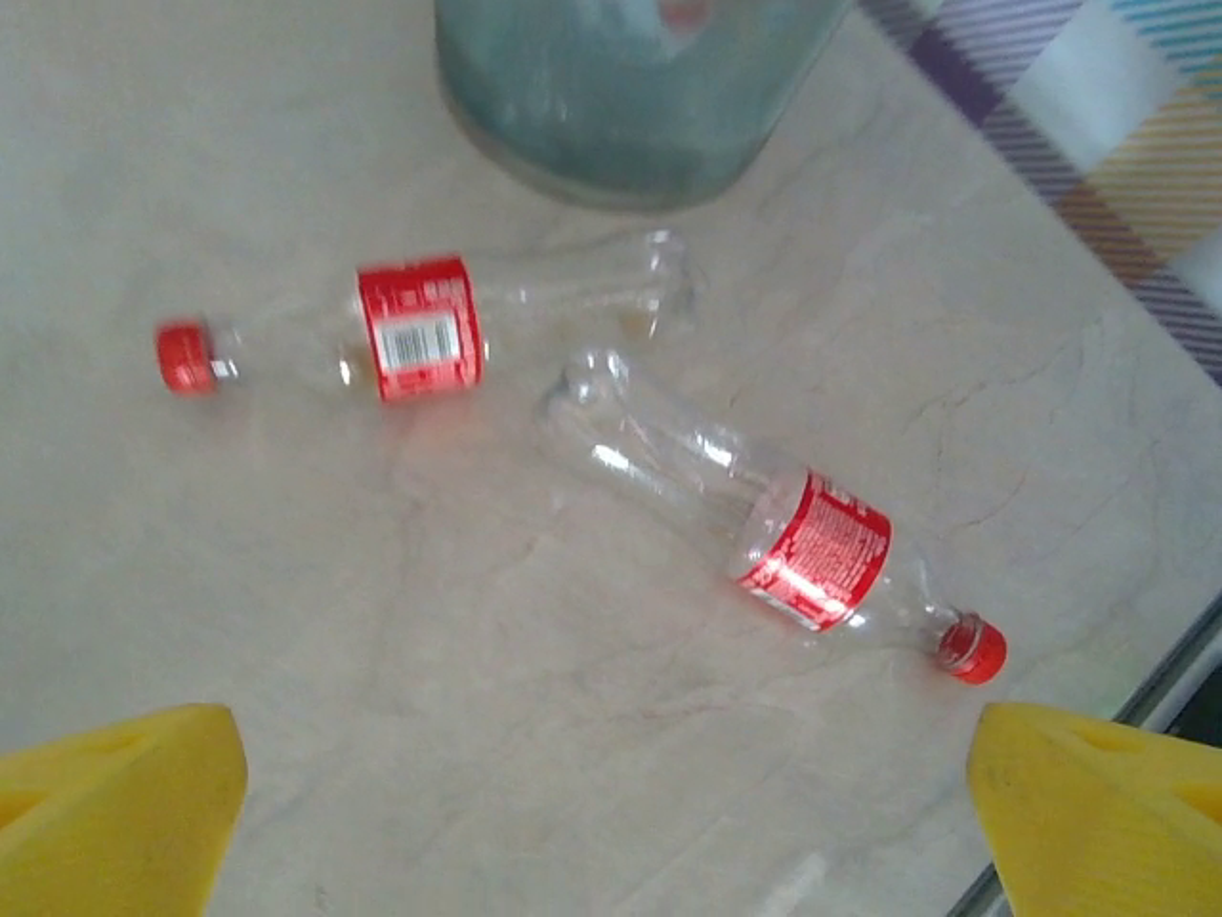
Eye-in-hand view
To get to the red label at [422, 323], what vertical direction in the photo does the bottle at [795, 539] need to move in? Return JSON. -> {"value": "up"}
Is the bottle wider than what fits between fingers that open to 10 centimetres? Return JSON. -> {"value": false}
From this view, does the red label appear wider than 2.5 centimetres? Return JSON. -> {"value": true}
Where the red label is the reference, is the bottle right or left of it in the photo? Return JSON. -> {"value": "right"}
